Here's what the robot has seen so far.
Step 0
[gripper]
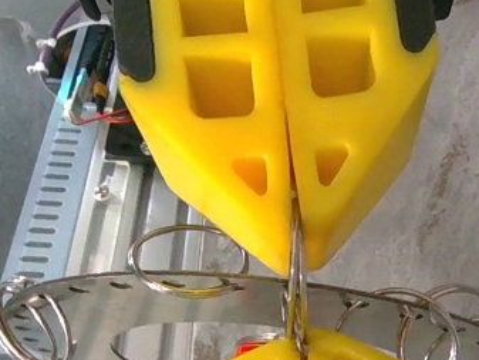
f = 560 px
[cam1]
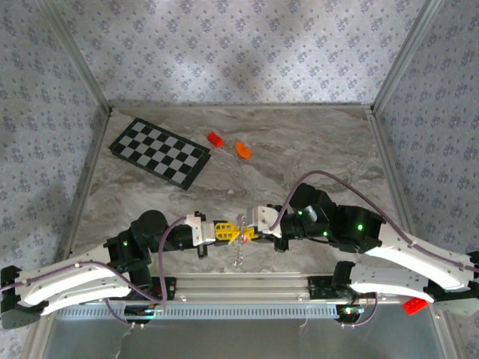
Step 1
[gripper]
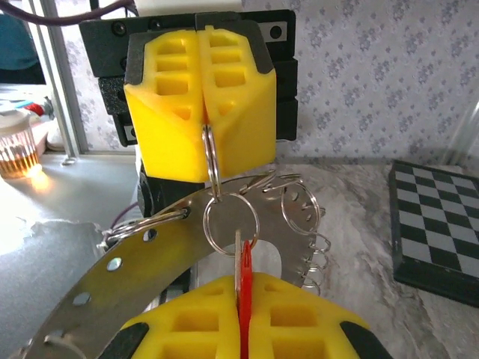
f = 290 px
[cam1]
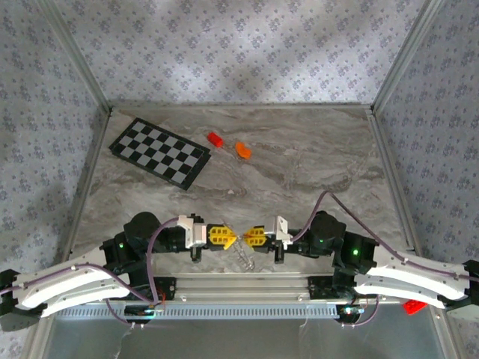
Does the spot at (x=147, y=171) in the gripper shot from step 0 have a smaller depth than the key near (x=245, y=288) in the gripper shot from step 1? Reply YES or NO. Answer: NO
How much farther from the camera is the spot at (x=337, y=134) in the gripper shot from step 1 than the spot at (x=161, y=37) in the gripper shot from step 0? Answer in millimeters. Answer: 684 mm
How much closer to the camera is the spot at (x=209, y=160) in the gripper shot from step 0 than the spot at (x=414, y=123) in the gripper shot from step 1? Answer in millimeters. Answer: 693 mm
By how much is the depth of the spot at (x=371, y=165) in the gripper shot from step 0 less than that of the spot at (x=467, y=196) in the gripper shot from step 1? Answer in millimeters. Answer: 502 mm
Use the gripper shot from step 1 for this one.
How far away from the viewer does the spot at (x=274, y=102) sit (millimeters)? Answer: 99 mm
